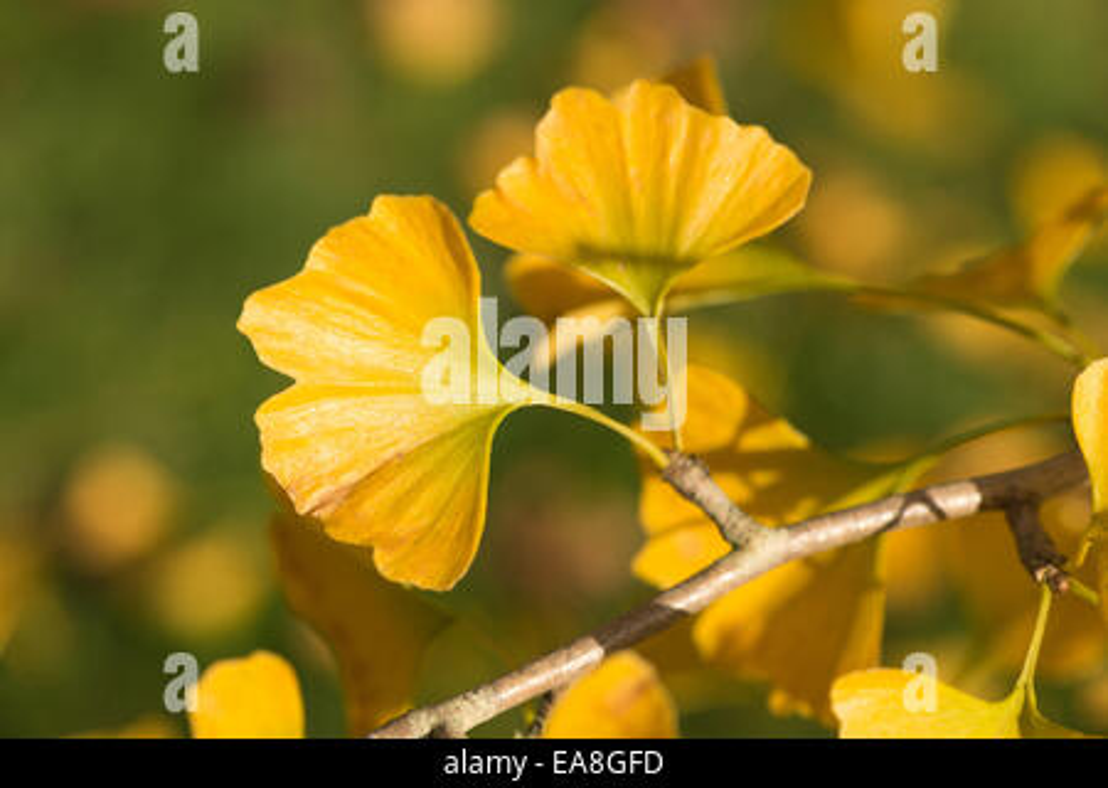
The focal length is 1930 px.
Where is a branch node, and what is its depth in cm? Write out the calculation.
Position in the image: (710, 498)
Opposite edges: (670, 451), (752, 540)
Size in pixels = √((752 − 670)² + (540 − 451)²) = 121 px
Physical size ≈ 1.8 cm
Depth = focal length × physical size ÷ size in pixels = 1930 × 1.8 ÷ 121 = 28.7 cm
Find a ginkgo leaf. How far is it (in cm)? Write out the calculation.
Position in the image: (382, 390)
Opposite edges: (377, 198), (407, 582)
Size in pixels = √((407 − 377)² + (582 − 198)²) = 385 px
Physical size ≈ 5.6 cm
Depth = focal length × physical size ÷ size in pixels = 1930 × 5.6 ÷ 385 = 28.1 cm
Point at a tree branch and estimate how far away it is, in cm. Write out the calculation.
Position in the image: (737, 577)
Opposite edges: (373, 735), (1077, 454)
Size in pixels = √((1077 − 373)² + (735 − 454)²) = 758 px
Physical size ≈ 11.0 cm
Depth = focal length × physical size ÷ size in pixels = 1930 × 11.0 ÷ 758 = 28.0 cm
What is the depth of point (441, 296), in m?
0.284
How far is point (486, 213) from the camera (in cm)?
28.6
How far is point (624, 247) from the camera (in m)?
0.294
